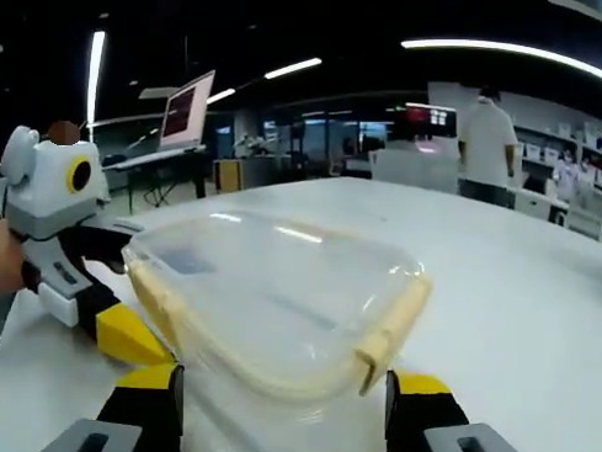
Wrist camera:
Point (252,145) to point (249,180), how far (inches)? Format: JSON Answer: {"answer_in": 31.9}
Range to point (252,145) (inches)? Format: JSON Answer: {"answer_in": 210.2}
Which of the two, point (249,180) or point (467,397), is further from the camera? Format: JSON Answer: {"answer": "point (249,180)"}
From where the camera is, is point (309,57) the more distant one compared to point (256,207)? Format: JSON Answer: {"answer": true}
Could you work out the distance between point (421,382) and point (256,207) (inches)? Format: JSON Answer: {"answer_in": 20.6}
